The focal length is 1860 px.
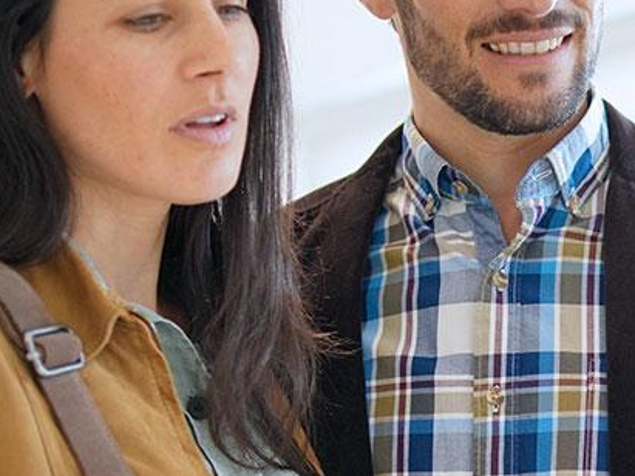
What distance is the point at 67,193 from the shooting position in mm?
1767

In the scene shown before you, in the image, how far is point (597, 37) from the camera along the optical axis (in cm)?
207

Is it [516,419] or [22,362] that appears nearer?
[22,362]

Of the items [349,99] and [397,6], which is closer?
[397,6]

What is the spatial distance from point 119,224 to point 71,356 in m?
0.26

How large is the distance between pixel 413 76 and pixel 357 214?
170mm

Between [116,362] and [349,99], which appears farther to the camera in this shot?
[349,99]

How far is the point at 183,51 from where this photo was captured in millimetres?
1757

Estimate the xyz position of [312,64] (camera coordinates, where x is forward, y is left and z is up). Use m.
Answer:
(8.31, 0.01, 0.77)

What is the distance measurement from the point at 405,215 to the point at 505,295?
0.18 meters

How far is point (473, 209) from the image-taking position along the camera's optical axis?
2086 mm

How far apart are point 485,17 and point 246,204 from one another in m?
0.34

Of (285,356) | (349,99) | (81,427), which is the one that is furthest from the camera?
(349,99)

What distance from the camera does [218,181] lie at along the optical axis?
1804 millimetres

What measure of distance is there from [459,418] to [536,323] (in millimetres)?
131

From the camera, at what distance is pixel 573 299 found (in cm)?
200

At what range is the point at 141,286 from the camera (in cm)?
188

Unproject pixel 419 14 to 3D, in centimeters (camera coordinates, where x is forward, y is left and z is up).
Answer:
(209, -11, 25)

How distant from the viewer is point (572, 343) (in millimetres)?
1979

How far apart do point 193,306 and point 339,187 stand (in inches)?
15.6

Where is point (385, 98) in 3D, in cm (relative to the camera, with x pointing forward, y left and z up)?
(820, -30, 61)

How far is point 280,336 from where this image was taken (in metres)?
1.89

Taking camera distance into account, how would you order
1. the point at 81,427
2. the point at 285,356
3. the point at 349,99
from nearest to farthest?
the point at 81,427, the point at 285,356, the point at 349,99
